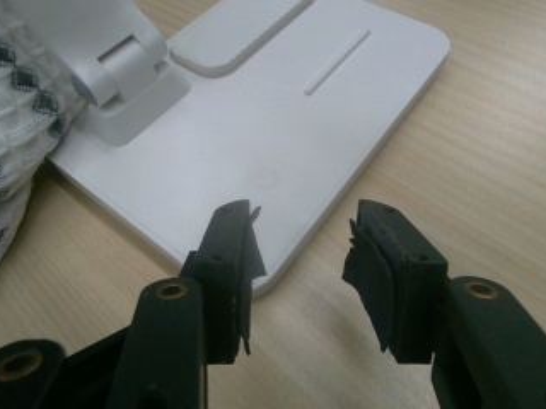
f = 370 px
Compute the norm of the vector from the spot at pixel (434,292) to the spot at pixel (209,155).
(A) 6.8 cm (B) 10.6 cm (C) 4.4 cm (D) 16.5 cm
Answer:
(B)
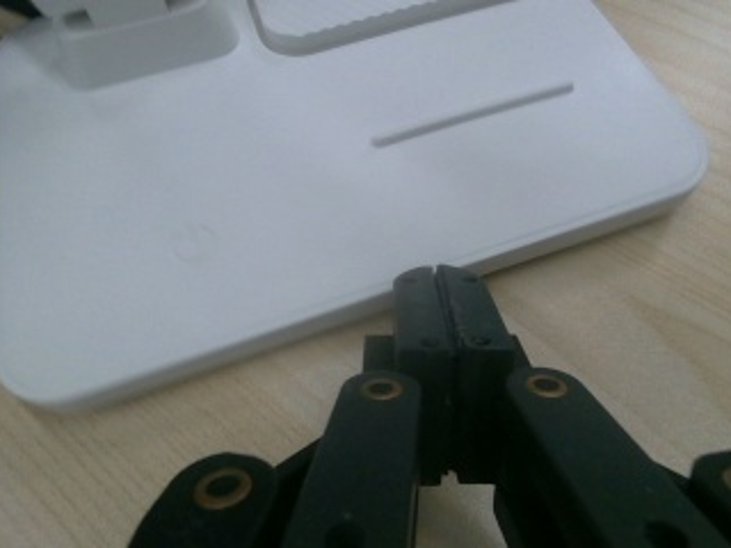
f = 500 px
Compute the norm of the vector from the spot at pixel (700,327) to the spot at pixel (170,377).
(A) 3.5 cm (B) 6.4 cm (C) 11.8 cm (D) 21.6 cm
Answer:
(C)
